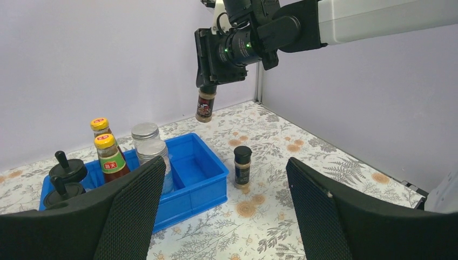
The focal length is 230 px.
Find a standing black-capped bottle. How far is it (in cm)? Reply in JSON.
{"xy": [242, 166], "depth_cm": 53.2}
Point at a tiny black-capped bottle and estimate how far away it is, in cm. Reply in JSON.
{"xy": [206, 106], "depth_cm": 53.1}
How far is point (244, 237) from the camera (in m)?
0.46
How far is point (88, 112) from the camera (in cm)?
71.3
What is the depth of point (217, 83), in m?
0.45
